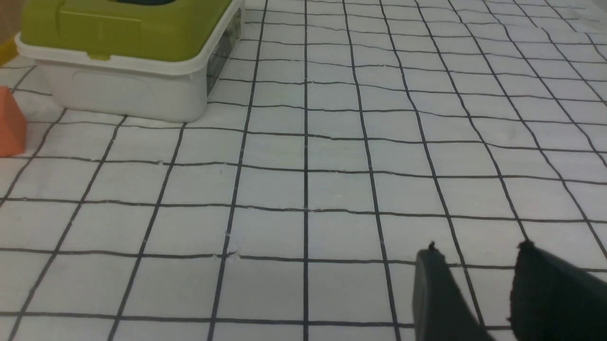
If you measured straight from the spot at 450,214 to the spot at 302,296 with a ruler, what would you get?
Around 13.8 centimetres, point to point.
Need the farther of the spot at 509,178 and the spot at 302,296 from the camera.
The spot at 509,178, I'd say.
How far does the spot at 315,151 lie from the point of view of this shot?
38.4 centimetres or so.
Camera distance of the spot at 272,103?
I'd estimate 43.7 centimetres.
